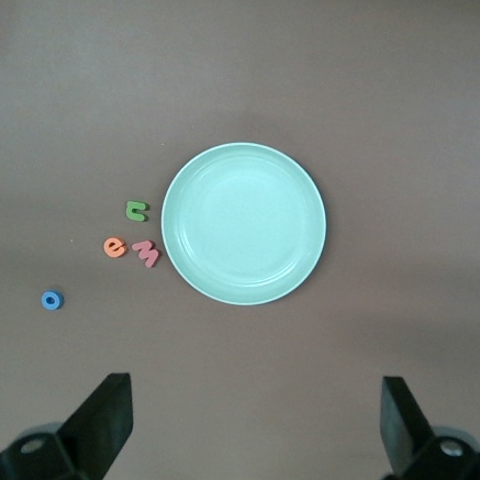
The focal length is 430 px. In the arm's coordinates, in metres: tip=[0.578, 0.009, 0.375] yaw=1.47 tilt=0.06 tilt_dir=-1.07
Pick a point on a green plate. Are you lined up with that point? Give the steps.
Green plate: pixel (243, 213)
Going straight down, the gripper lands at: (290, 235)
Offset right in the picture ≈ -0.058 m
Offset up in the picture ≈ 0.027 m
Picture right, in the arm's axes = (cos(yaw), sin(yaw)) = (cos(1.47), sin(1.47)) = (0.101, 0.995)
Picture up, in the arm's axes = (-sin(yaw), cos(yaw)) = (-0.995, 0.101)
Move = offset right × picture right + offset up × picture up = -0.058 × (0.101, 0.995) + 0.027 × (-0.995, 0.101) = (-0.033, -0.055) m
New position = tip + move = (0.578, 0.009) + (-0.033, -0.055) = (0.545, -0.046) m
Distance to move = √((-0.033)² + (-0.055)²) = 0.064 m
Lined up (within 0.02 m)? 0.064 ≥ 0.02, so no
